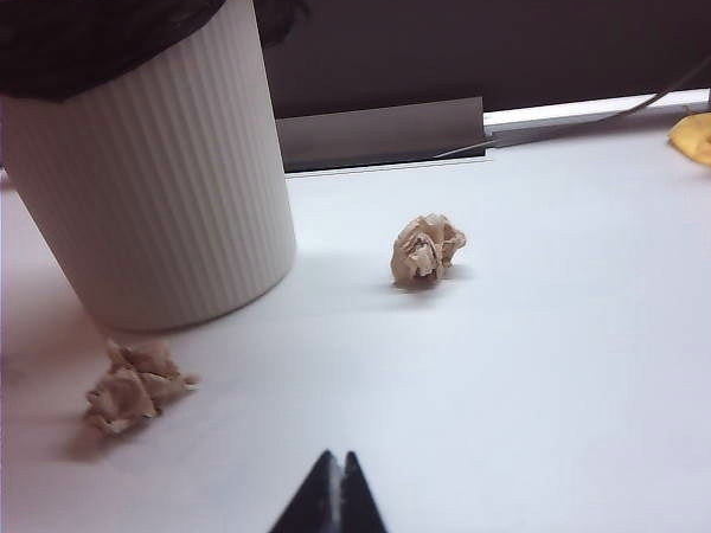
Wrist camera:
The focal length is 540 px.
> How far should the hand move laterally to line up with the can at (155, 178)? Roughly is fine. Don't use digits.
Fifteen centimetres left
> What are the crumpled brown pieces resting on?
A white surface
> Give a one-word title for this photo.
Cleanup
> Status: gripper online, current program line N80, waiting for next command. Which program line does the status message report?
The status message reports program line N80.
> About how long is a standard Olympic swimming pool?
50 metres
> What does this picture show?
A ribbed, light-coloured bin with a dark liner stands on a white surface with two crumpled pieces of brown paper near it, seen from above a dark gripper.
